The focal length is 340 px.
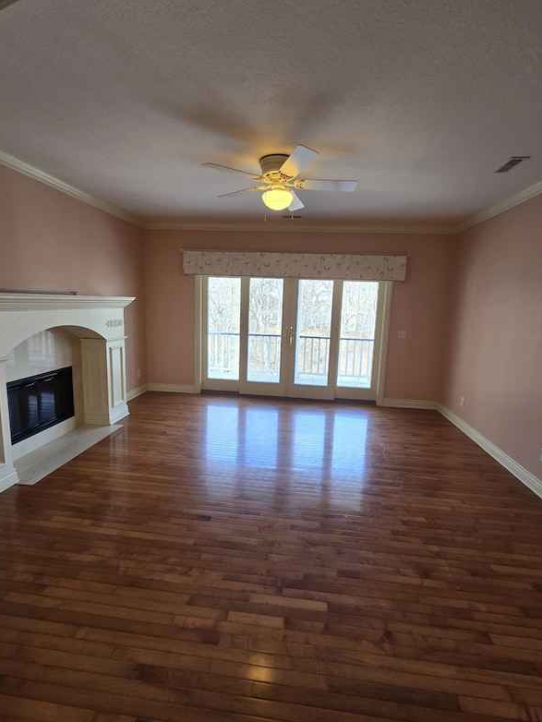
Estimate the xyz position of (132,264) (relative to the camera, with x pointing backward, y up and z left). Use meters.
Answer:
(-4.78, 1.40, 2.00)

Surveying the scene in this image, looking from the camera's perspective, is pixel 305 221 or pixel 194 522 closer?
pixel 194 522

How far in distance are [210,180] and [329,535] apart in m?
3.10

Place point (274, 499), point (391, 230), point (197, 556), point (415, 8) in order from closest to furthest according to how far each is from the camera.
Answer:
1. point (415, 8)
2. point (197, 556)
3. point (274, 499)
4. point (391, 230)

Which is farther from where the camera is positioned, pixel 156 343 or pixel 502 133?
pixel 156 343

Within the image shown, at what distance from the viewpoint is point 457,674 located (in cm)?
145

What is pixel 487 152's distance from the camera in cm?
233

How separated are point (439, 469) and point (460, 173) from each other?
104 inches

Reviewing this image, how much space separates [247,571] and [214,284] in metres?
4.15

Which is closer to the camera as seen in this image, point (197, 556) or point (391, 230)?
point (197, 556)

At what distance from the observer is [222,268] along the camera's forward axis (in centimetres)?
492

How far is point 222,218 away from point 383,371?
127 inches

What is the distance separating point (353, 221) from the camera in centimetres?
456

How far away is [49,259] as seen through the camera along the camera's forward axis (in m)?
3.21

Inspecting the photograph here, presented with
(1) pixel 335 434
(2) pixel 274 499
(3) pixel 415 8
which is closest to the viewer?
(3) pixel 415 8

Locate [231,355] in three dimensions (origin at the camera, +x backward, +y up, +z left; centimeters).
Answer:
(-542, 9, 64)

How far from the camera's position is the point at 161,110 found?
1.93m

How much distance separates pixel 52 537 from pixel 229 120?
2833 mm

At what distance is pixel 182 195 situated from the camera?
11.8ft

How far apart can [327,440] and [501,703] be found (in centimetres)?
247

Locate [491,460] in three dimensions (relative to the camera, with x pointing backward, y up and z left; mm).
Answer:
(-3446, -1000, -2243)

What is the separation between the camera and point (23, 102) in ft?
6.26

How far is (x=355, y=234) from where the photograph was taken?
4797 mm
